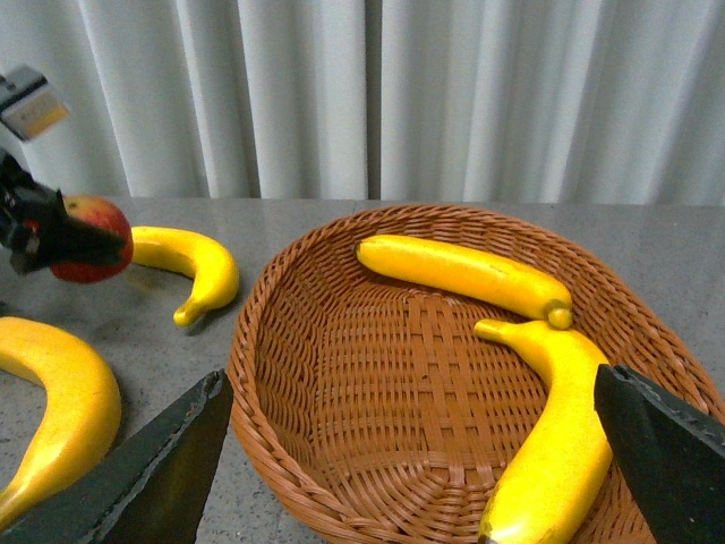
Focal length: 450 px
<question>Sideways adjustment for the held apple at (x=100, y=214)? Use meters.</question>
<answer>0.220 m left</answer>
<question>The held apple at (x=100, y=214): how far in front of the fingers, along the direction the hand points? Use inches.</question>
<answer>Approx. 10.3 in</answer>
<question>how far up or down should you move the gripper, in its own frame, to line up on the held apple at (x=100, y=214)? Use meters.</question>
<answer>0.067 m down</answer>
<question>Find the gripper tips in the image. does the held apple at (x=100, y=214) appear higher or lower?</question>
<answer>Higher</answer>
